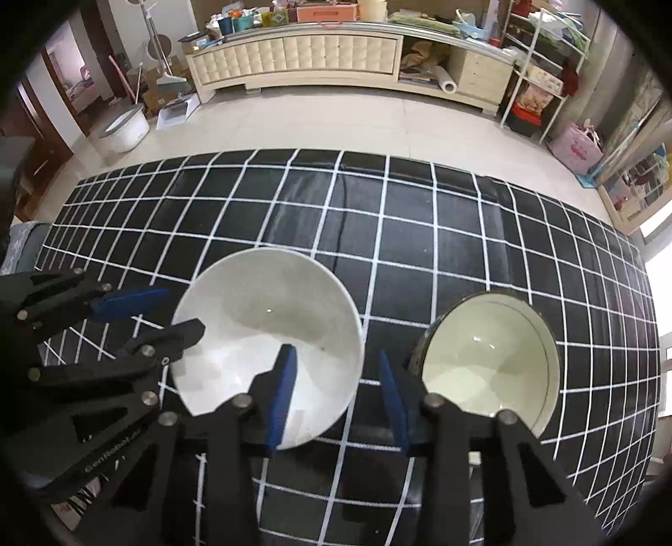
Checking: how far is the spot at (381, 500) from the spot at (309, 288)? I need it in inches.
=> About 6.4 in.
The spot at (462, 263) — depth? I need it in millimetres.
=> About 207 mm.
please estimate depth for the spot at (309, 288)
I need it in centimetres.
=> About 15.5 cm.
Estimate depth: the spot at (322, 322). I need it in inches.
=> About 6.6 in.
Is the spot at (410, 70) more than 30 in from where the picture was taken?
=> Yes.
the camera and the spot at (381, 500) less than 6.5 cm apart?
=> No.
